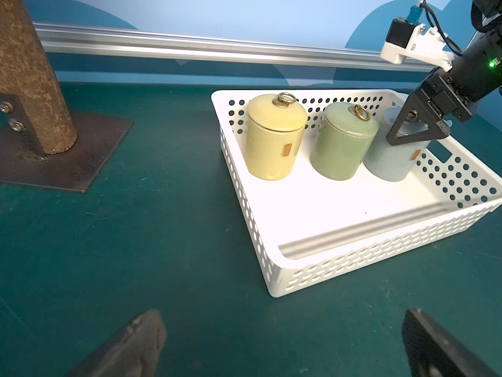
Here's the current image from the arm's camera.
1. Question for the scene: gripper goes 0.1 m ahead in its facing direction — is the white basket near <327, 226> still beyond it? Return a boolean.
true
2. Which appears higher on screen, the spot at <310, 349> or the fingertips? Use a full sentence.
In the picture, the fingertips appear higher than the spot at <310, 349>.
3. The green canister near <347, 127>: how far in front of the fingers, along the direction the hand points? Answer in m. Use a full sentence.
The fingertips would come level with the green canister near <347, 127> after a forward move of 0.250 m.
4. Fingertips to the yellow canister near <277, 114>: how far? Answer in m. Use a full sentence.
Distance from the claw tips to the yellow canister near <277, 114> is estimated at 0.237 m.
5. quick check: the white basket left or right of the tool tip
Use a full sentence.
To reach the white basket, the hand has to go right.
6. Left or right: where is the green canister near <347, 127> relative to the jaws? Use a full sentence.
Measured against the claw, the green canister near <347, 127> lies right.
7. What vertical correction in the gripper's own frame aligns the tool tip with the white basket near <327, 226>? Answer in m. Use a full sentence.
The up/down offset of the white basket near <327, 226> from the tool axis, in the end effector's frame, is 0.112 m down.
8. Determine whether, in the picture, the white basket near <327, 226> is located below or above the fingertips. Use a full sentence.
In the picture, the white basket near <327, 226> is above the fingertips.
